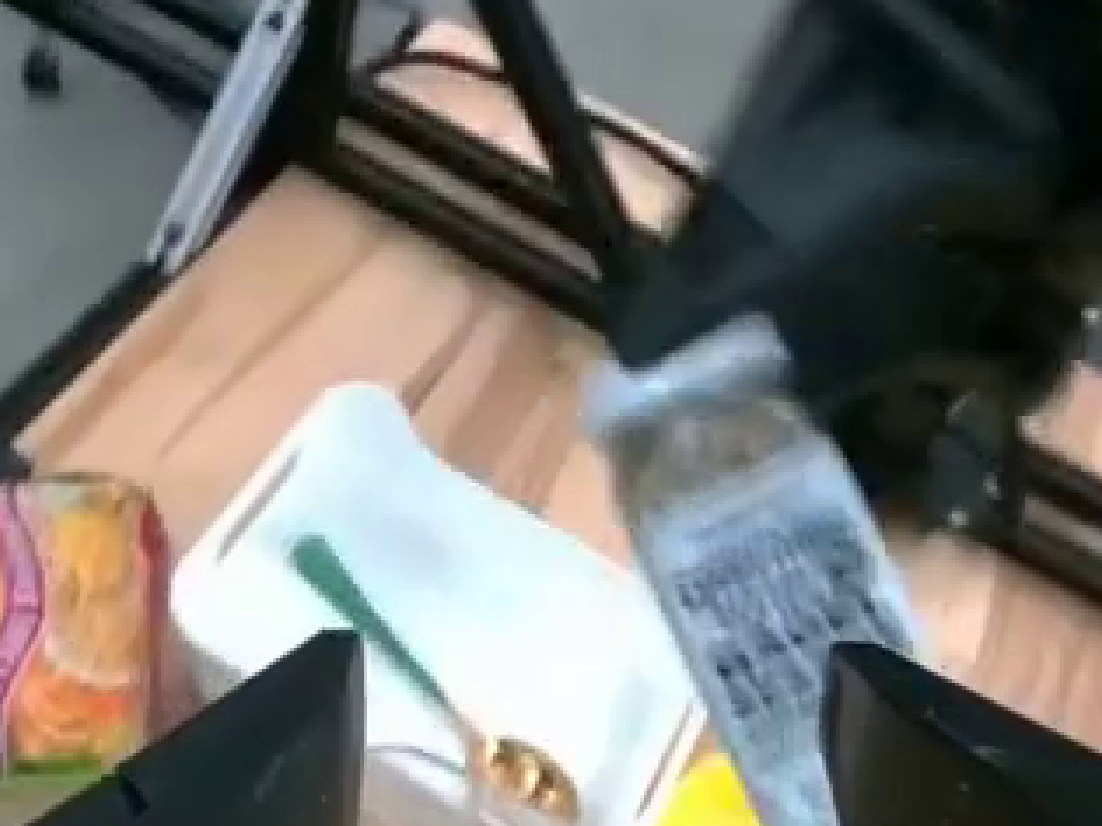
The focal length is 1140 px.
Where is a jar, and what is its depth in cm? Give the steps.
Pixel: (753, 589)
Opposite edges: (677, 644), (883, 547)
Span in the image = sqrt((883 - 677)^2 + (644 - 547)^2) = 228 px
Actual span: about 4.1 cm
Distance = focal length * actual span / span in the image = 1140 * 4.1 / 228 = 20.5 cm
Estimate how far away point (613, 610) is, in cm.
50.9
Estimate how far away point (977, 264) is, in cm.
24.9
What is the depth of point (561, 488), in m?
0.573
